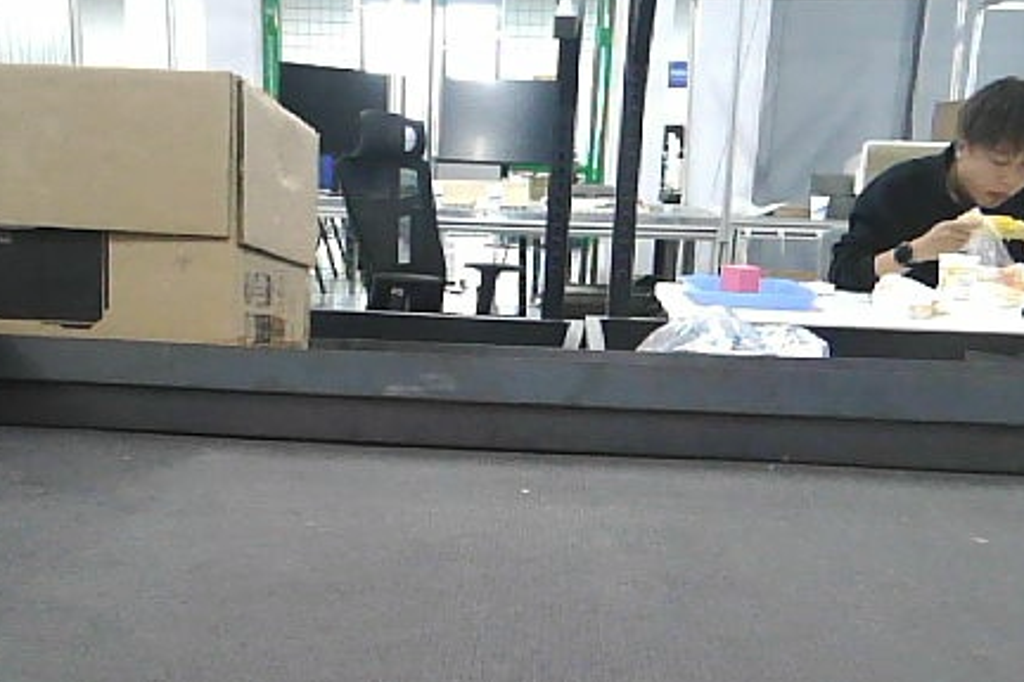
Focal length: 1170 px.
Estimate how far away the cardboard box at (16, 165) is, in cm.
90.8
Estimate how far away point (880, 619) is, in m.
0.611
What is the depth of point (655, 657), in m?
0.556
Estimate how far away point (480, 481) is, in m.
0.842
